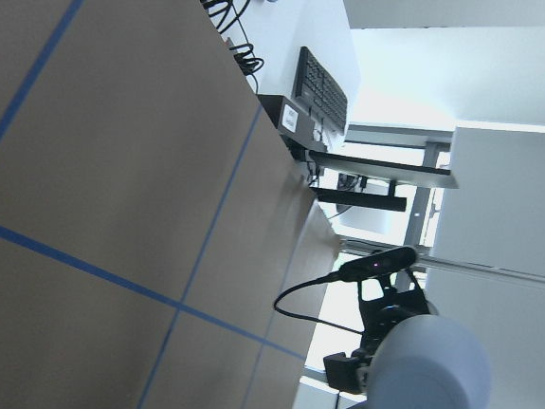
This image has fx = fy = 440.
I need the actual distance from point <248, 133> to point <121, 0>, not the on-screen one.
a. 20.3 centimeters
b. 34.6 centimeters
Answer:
b. 34.6 centimeters
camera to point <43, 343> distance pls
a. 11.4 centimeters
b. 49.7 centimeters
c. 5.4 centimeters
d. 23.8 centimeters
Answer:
b. 49.7 centimeters
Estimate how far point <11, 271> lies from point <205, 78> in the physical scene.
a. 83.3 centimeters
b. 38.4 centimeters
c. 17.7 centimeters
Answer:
b. 38.4 centimeters
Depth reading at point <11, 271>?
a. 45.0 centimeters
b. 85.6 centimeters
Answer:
a. 45.0 centimeters
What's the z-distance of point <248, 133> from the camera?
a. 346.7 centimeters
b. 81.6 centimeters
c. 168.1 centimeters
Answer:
b. 81.6 centimeters
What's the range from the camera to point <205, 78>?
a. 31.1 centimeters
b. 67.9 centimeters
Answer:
b. 67.9 centimeters
